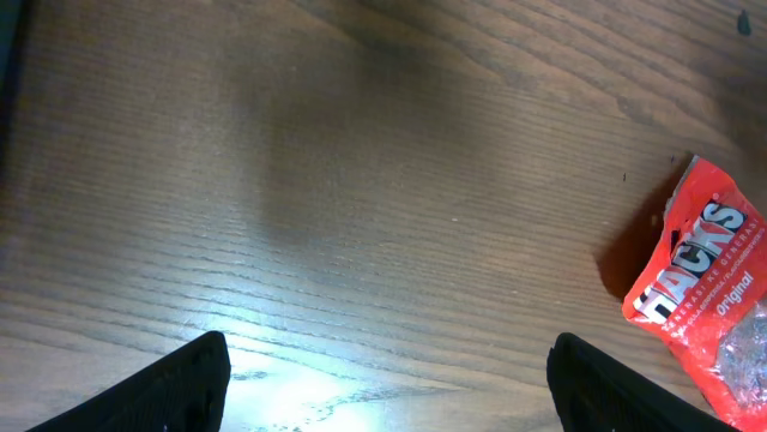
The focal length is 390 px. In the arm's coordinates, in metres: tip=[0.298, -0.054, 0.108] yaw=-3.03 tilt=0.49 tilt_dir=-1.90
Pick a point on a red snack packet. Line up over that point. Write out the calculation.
Red snack packet: pixel (693, 301)
Spot straight below the gripper: (335, 275)
Offset right in the image ~ 0.202 m
Offset up in the image ~ -0.016 m
Image right, in the arm's axes = (cos(yaw), sin(yaw)) = (cos(-3.03), sin(-3.03)) = (-0.994, -0.111)
Image up, in the arm's axes = (-sin(yaw), cos(yaw)) = (0.111, -0.994)
Move = offset right * image right + offset up * image up = 0.202 * (-0.994, -0.111) + (-0.016) * (0.111, -0.994) = (-0.203, -0.007) m
New position = tip + move = (0.298, -0.054) + (-0.203, -0.007) = (0.095, -0.061) m
Distance to move = sqrt((-0.203)**2 + (-0.007)**2) = 0.203 m
Lined up to begin with (within 0.02 m)? 0.203 >= 0.02, so no
